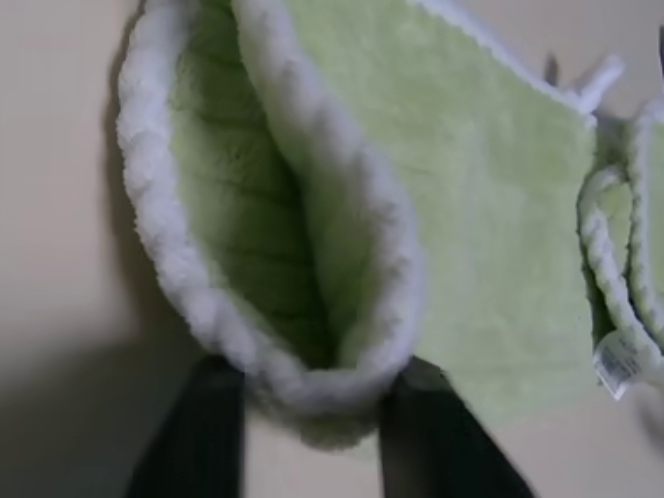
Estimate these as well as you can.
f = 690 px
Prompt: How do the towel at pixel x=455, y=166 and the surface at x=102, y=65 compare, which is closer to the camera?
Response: The surface at x=102, y=65.

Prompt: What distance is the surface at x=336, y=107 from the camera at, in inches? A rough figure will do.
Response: 5 in.

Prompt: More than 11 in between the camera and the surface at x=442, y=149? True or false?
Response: False.

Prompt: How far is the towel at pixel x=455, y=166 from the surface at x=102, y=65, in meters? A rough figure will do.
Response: 0.09 m.

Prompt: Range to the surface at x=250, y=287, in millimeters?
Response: 123 mm.

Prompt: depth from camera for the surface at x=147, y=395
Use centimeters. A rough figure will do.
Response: 14 cm.

